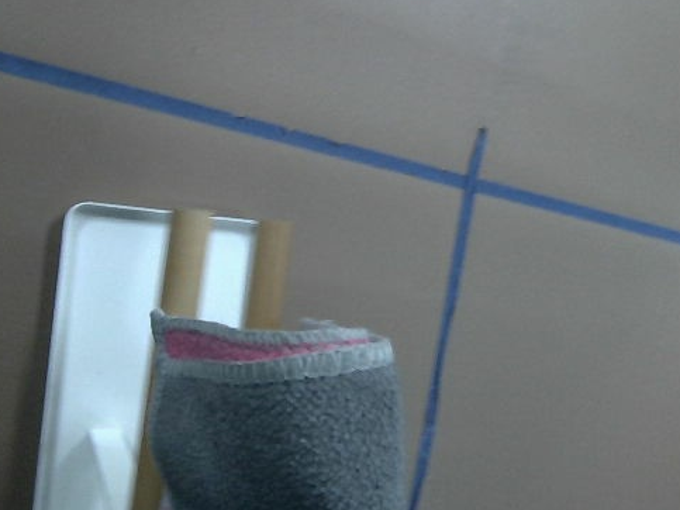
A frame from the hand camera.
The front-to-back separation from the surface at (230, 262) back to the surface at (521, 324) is 0.091 metres.
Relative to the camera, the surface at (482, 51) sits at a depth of 0.440 metres.
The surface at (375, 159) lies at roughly 0.409 metres from the camera.
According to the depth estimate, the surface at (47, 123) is 0.329 metres from the camera.
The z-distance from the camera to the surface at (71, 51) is 0.332 metres.
